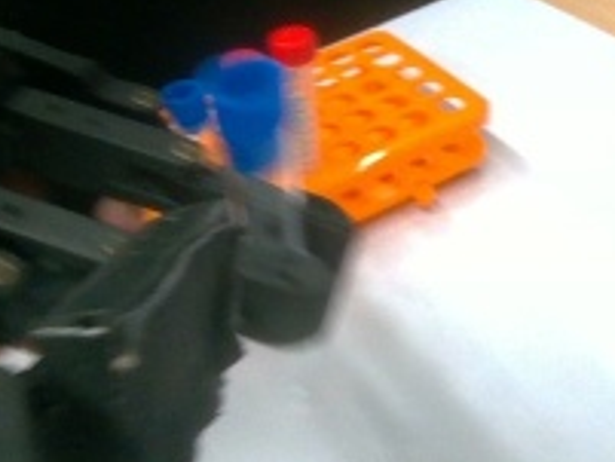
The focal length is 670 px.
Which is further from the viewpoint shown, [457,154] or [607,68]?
[607,68]

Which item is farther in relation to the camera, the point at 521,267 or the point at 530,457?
the point at 521,267

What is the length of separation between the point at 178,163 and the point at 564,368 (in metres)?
0.202

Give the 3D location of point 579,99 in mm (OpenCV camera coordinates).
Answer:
(183, -89, 425)

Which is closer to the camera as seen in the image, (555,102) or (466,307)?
(466,307)

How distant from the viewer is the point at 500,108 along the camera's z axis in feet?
1.427

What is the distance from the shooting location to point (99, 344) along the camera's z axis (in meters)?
0.067

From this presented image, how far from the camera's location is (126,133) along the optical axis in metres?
0.177

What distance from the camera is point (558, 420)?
269 mm

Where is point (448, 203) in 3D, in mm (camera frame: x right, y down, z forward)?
(82, -16, 378)

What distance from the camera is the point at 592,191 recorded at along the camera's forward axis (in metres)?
0.361

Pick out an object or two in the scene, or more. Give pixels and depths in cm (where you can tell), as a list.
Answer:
- blue-capped test tube (255, 117)
- orange rack (399, 123): 36.2 cm

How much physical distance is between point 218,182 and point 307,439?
0.162 metres

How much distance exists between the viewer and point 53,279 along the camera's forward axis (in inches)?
5.75

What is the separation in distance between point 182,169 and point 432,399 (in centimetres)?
17.2

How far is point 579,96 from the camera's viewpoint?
0.427 m

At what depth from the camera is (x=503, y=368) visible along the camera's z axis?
0.293 m

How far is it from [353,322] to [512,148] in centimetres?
16.0
